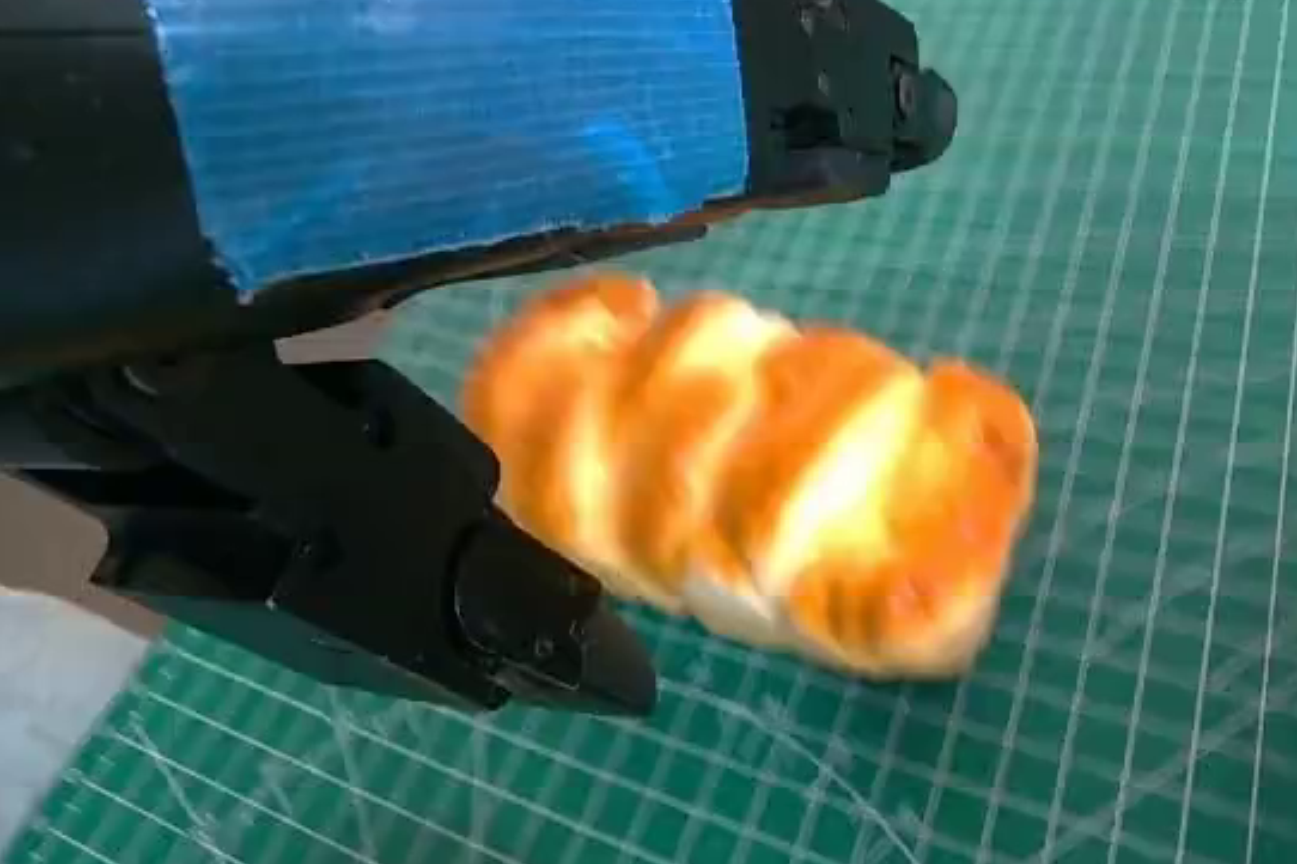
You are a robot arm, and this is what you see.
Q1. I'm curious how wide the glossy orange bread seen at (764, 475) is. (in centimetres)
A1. 5.7 cm

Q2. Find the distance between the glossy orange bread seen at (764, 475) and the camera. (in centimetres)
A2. 15.5 cm

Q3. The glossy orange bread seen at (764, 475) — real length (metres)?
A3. 0.106 m

